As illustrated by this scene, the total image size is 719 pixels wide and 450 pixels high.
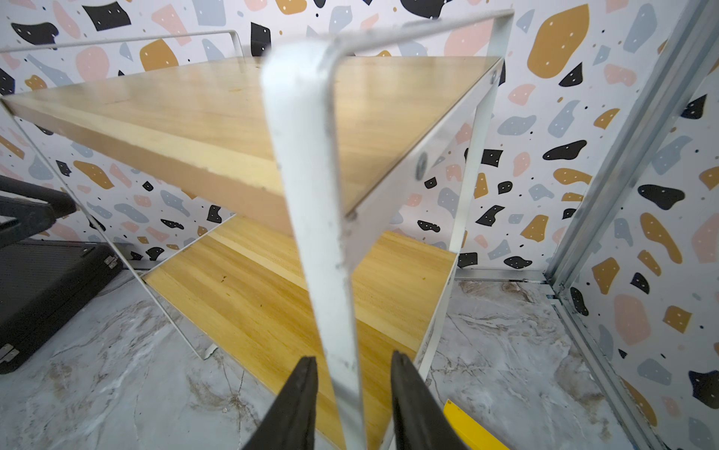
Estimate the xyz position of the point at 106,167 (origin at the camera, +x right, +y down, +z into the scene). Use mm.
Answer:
(-443, -93, 448)

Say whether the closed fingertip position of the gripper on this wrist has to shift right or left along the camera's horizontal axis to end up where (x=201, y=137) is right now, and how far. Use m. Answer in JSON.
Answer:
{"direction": "left", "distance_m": 0.055}

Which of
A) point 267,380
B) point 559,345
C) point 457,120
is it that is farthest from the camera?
point 559,345

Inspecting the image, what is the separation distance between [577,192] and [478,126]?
0.305m

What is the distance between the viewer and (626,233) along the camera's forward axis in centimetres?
35.2

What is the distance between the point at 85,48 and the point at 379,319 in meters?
0.509

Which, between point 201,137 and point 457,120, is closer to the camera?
point 201,137

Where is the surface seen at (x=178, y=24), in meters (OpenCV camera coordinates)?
(-0.225, -0.237, 0.321)

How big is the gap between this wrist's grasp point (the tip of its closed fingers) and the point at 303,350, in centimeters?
12.7

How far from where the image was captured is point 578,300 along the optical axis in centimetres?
43.6

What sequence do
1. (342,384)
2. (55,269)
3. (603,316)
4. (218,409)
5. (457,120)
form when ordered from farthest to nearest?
(55,269) > (603,316) > (218,409) > (457,120) > (342,384)

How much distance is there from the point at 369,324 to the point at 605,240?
1.344 feet

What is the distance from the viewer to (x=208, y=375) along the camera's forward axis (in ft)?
1.159

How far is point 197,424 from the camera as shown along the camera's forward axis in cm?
31.0

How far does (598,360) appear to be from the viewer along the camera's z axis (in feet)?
1.200

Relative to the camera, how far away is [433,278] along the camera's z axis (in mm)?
251

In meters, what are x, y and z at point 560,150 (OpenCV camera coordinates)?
(0.290, -0.096, 0.354)

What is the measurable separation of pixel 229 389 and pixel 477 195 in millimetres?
450

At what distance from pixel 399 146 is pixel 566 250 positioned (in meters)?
0.502

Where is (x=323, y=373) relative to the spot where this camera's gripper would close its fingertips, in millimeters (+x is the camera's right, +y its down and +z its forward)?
(-24, 55, 95)

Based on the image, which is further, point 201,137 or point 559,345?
point 559,345

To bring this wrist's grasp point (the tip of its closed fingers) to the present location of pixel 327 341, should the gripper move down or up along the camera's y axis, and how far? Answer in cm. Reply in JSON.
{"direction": "up", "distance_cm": 2.0}

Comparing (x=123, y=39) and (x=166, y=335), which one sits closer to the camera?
(x=123, y=39)

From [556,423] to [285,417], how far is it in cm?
37.2

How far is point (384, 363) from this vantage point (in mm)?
192

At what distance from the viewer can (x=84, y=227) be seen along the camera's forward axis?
53.0 centimetres

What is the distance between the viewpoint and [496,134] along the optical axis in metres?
0.352
